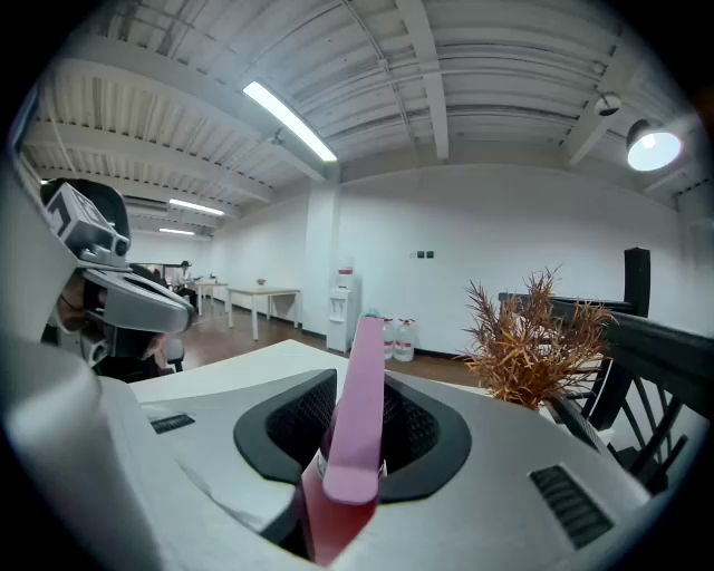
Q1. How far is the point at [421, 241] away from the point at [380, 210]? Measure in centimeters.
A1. 75.6

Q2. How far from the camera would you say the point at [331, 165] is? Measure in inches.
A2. 101.3

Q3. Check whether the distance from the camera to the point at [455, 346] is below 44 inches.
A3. no

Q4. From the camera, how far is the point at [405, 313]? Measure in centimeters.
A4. 223.0

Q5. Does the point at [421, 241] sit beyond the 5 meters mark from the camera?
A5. no

